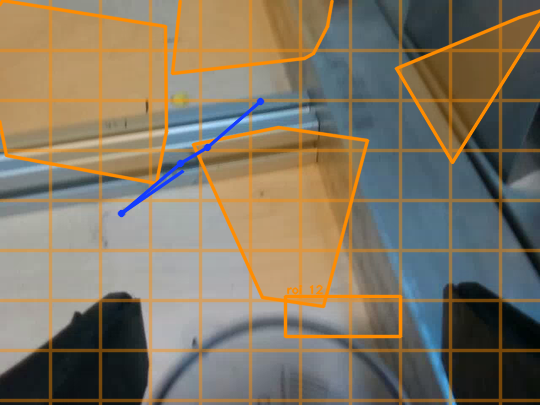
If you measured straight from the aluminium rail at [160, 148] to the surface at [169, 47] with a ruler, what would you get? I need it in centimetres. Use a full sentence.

A string stretched from the aluminium rail at [160, 148] to the surface at [169, 47] would measure 13.1 centimeters.

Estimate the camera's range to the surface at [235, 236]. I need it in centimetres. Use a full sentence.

The estimated depth of the surface at [235, 236] from the camera is 25.9 centimeters.

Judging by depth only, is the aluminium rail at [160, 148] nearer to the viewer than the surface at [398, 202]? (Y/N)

N.

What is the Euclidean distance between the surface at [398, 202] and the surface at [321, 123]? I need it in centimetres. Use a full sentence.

As the crow flies, the surface at [398, 202] to the surface at [321, 123] is 7.4 centimeters.

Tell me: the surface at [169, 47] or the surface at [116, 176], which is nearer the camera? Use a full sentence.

Between the surface at [169, 47] and the surface at [116, 176], the lens is nearest to the surface at [116, 176].

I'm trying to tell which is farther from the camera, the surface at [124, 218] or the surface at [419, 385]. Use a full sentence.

Given the surface at [124, 218] and the surface at [419, 385], the farther one from the lens is the surface at [124, 218].

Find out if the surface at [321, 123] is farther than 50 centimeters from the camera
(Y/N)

N.

